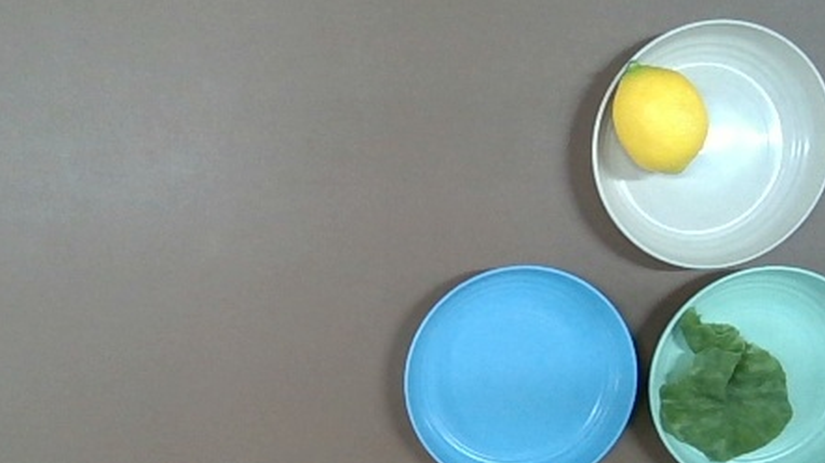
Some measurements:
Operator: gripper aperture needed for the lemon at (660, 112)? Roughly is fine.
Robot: 7 cm
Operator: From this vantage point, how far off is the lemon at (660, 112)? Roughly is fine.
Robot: 54 cm
